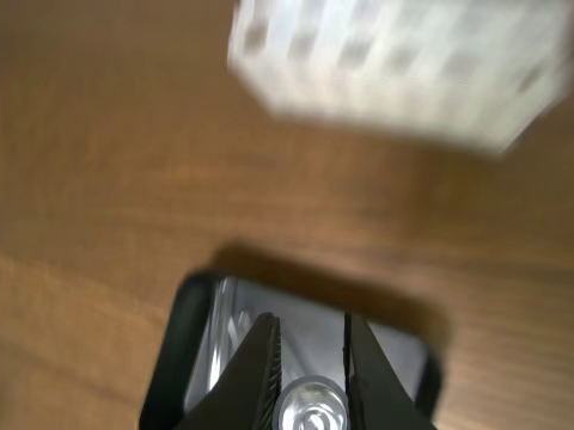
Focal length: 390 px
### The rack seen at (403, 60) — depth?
20.5 cm.

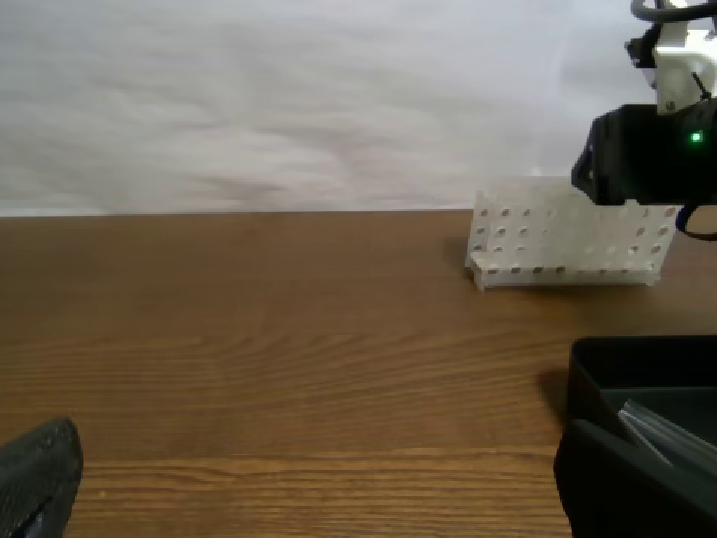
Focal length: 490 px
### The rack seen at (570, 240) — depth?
47.0 cm.

